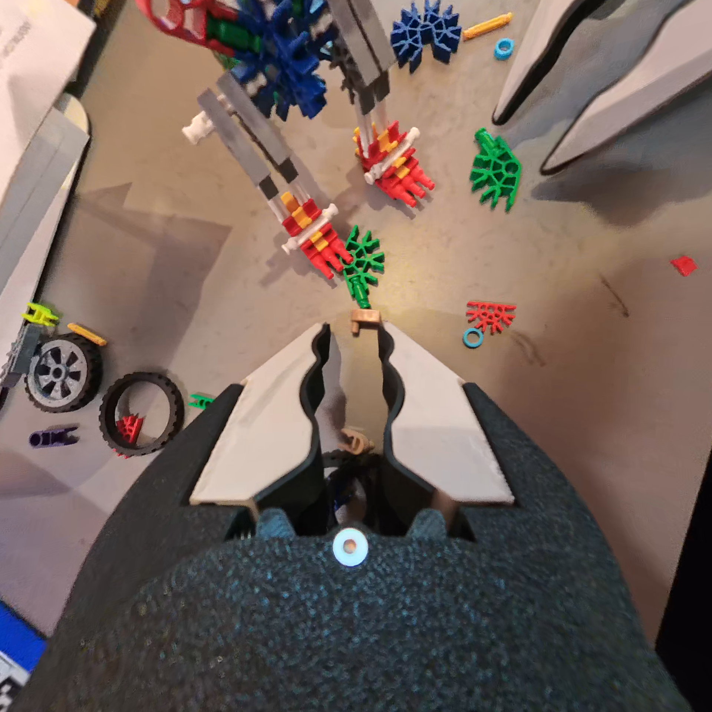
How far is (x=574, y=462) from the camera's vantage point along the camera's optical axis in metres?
0.14

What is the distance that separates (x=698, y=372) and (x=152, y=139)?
1.052 ft

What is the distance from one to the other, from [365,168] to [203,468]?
161mm

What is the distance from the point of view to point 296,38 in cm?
8.8

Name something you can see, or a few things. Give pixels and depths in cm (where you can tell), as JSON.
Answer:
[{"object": "tyre ring", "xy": [141, 414]}, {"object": "wheel", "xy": [58, 373], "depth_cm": 17.4}, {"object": "red connector", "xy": [490, 316], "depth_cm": 14.9}, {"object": "small tan connector", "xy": [365, 317], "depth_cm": 15.3}, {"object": "green fan connector", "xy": [362, 257], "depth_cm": 16.4}]

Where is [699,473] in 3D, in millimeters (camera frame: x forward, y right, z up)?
(134, 154, -53)

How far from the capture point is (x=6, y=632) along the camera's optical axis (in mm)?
157

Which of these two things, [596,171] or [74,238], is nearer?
[596,171]

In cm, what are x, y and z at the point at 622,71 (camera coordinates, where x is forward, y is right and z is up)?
(15.3, 13.7, 14.6)

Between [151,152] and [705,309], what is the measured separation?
311mm

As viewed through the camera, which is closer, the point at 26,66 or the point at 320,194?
the point at 26,66

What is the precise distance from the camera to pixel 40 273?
7.16 inches

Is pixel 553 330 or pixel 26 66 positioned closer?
pixel 26 66

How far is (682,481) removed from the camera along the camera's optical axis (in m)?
0.14

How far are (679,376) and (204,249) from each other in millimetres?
252

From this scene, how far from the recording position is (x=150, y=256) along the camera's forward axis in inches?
7.02

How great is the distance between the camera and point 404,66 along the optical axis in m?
0.17

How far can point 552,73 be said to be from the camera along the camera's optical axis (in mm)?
158
